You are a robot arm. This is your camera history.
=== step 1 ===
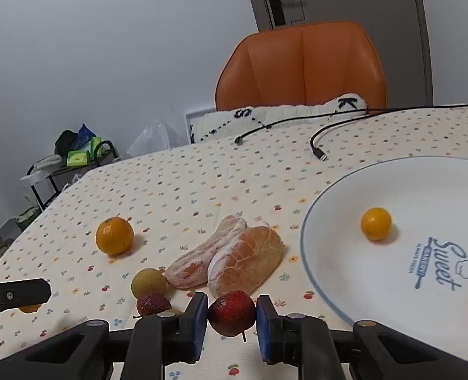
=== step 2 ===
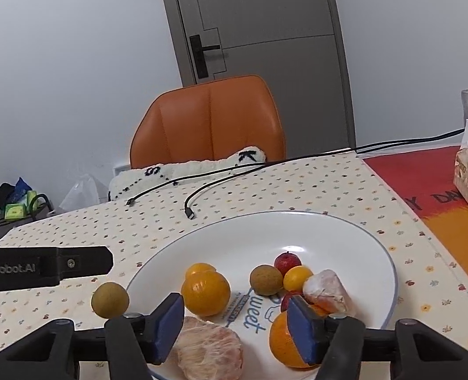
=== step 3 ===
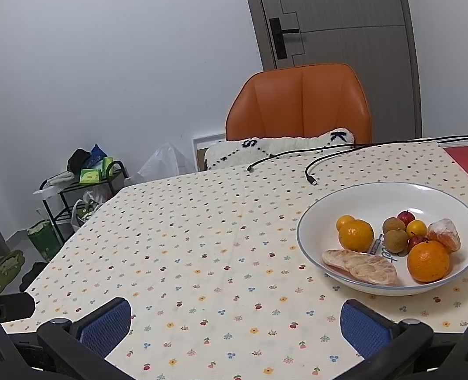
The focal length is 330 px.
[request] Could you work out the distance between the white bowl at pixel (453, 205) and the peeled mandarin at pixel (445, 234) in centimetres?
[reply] 10.1 centimetres
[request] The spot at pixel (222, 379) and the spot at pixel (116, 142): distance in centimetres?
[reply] 201.4 centimetres
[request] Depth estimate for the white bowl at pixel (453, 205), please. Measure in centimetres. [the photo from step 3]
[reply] 32.7 centimetres
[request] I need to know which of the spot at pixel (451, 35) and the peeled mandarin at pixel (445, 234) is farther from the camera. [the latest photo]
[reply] the spot at pixel (451, 35)
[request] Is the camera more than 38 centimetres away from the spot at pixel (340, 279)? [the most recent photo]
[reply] nope
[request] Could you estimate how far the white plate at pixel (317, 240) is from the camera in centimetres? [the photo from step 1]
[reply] 21.1 centimetres
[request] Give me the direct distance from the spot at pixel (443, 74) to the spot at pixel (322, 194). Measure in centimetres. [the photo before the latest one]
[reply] 78.3 centimetres
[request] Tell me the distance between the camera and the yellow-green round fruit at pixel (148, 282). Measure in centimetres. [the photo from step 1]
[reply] 23.5 centimetres
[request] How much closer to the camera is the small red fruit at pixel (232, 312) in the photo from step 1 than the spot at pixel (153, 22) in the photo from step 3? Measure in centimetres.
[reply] 158.1 centimetres
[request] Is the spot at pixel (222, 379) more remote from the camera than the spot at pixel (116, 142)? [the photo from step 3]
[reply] nope
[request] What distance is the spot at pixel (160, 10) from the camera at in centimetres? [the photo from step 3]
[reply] 166.6 centimetres
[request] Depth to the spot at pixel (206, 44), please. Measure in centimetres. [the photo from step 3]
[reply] 172.5 centimetres
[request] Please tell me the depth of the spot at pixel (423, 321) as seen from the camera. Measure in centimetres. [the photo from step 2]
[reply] 19.6 centimetres
